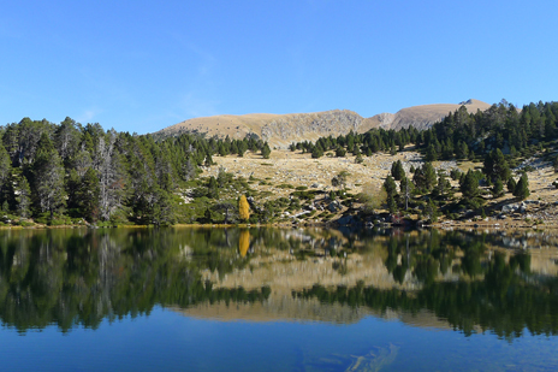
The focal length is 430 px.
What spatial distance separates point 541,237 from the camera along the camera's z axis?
75.6 m

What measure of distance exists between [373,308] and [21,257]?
129 feet

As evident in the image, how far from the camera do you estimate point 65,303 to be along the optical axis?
26384mm

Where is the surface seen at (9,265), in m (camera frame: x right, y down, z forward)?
(-25.15, 7.46, 40.47)

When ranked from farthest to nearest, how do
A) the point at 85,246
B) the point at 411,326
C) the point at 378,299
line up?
the point at 85,246 > the point at 378,299 > the point at 411,326

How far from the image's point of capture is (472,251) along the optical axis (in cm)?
5530

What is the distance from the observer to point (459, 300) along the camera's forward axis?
2769cm

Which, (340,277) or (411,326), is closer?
(411,326)

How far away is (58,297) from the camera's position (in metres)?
27.9

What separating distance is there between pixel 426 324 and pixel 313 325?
5855mm

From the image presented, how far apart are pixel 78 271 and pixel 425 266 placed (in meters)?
32.3

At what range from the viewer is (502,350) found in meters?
17.9

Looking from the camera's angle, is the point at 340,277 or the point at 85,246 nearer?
the point at 340,277

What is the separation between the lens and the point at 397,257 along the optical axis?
167 feet

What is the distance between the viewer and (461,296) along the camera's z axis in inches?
1131

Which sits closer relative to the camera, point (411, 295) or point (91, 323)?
point (91, 323)

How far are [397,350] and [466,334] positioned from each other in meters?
4.64

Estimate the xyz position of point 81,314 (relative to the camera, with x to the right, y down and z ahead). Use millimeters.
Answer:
(-10957, 7170, 24024)

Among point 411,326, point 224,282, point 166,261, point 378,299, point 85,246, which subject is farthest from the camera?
point 85,246

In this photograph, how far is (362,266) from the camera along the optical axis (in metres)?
43.7

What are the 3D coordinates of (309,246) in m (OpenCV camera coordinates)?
(4.58, 9.08, 64.44)

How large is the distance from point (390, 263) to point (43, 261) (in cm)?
3533

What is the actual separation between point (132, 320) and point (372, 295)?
15841 millimetres
